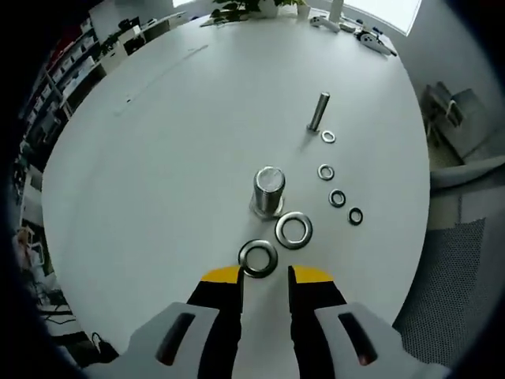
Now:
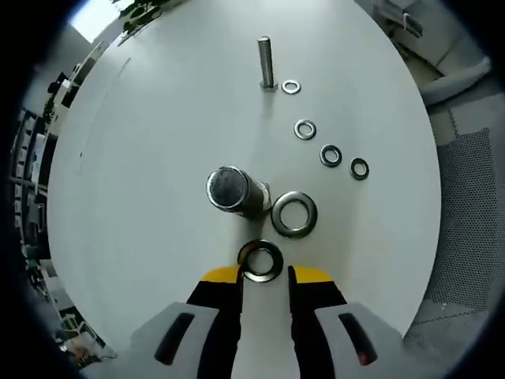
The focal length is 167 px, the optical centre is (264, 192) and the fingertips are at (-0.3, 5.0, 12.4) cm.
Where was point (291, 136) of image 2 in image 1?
[314, 173]
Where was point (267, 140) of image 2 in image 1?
[295, 168]
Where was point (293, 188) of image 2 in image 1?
[300, 210]
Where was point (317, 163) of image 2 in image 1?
[325, 200]
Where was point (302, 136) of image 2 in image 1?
[322, 176]
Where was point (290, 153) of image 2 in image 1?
[308, 185]
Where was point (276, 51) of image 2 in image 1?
[329, 104]
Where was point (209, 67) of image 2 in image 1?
[272, 92]
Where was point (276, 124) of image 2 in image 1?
[305, 160]
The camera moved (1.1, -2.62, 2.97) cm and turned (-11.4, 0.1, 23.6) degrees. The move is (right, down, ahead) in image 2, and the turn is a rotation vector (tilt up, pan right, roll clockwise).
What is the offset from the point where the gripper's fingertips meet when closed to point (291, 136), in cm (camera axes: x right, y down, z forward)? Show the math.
Match in image 1: (314, 173)
Lens distortion: too large to triangulate
Depth ≈ 13.5 cm
Right of the camera ≈ 2.3 cm
Down from the camera ≈ -4.8 cm
Offset = (right, down, depth) - fingertips = (2.3, -4.8, 13.5) - (-0.3, 5.0, 12.4) = (2.6, -9.8, 1.1) cm
Between the fingers? no
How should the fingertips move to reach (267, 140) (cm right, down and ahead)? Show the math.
Match in image 1: (295, 168)
Lens distortion: small
With the camera's turn undone = (295, 168) rotated by (11.4, -0.1, -23.6) degrees = (277, 122)
Shift in y = 122 - 140 = -18 px
Pixels from centre = 122 - 192 = -70 px
Depth = (focal length × move down - pixels from centre × move ahead) / shift = (167 × (-2.62) - (-70) × 2.97) / (-18) = (-437.54 - (-207.9)) / (-18) = -229.64 / (-18) = 12.8 cm
Right of the camera = (x - centre x) × depth / focal length = (267 - 264) × 12.8 / 167 = 0.2 cm
Down from the camera = (y - centre y) × depth / focal length = (140 - 192) × 12.8 / 167 = -4.0 cm
Offset = (right, down, depth) - fingertips = (0.2, -4.0, 12.8) - (-0.3, 5.0, 12.4) = (0.5, -9.0, 0.4) cm
Between the fingers? no
